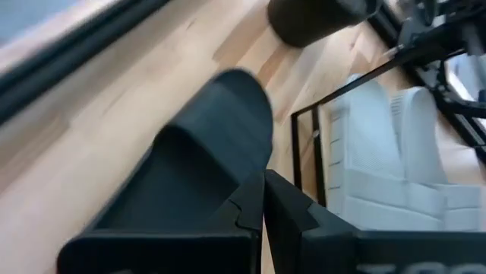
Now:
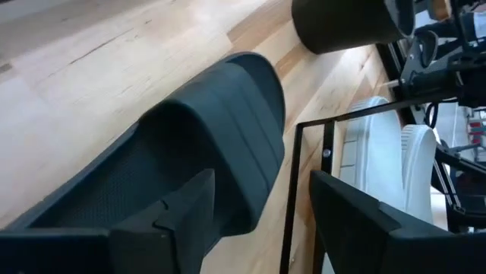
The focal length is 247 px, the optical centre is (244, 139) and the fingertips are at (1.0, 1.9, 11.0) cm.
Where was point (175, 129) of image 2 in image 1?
[179, 143]
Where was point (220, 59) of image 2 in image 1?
[208, 81]
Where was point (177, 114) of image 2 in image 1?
[175, 134]
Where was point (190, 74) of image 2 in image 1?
[188, 98]
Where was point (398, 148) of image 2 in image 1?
[387, 115]
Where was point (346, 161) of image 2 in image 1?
[334, 137]
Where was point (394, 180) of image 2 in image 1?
[386, 144]
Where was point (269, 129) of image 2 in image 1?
[253, 128]
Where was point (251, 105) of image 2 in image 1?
[233, 113]
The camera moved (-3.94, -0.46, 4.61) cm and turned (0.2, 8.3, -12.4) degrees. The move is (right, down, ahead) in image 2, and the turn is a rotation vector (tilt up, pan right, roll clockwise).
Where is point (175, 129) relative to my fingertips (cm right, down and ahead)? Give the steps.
In image 1: (179, 143)
Lens distortion: small
Without the rotation = (179, 143) rotated by (-0.2, -8.3, 12.4) degrees = (140, 125)
Parallax in x = 140 - 175 = -35 px
Pixels from centre = 140 - 244 = -104 px
Depth = (focal length * move right - pixels from centre * move ahead) / parallax = (247 * (-3.94) - (-104) * 4.61) / (-35) = (-973.18 - (-479.44)) / (-35) = -493.74 / (-35) = 14.1 cm
Right of the camera = (x - centre x) * depth / focal length = (175 - 244) * 14.1 / 247 = -3.9 cm
Down from the camera = (y - centre y) * depth / focal length = (129 - 139) * 14.1 / 247 = -0.6 cm
From the fingertips = (right, down, depth) - fingertips = (-3.9, -0.6, 14.1) - (1.0, 1.9, 11.0) = (-4.9, -2.5, 3.1) cm
Would the fingertips close on that exact spot? no
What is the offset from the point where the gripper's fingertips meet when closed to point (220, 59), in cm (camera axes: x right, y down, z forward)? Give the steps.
In image 1: (208, 81)
Lens distortion: small
Without the rotation = (208, 81) rotated by (-0.2, -8.3, 12.4) degrees = (185, 70)
Parallax in x = 185 - 220 = -35 px
Pixels from centre = 185 - 244 = -59 px
Depth = (focal length * move right - pixels from centre * move ahead) / parallax = (247 * (-3.94) - (-59) * 4.61) / (-35) = (-973.18 - (-271.99)) / (-35) = -701.19 / (-35) = 20.0 cm
Right of the camera = (x - centre x) * depth / focal length = (220 - 244) * 20.0 / 247 = -1.9 cm
Down from the camera = (y - centre y) * depth / focal length = (59 - 139) * 20.0 / 247 = -6.5 cm
From the fingertips = (right, down, depth) - fingertips = (-1.9, -6.5, 20.0) - (1.0, 1.9, 11.0) = (-2.9, -8.4, 9.0) cm
Would the fingertips close on that exact spot? no
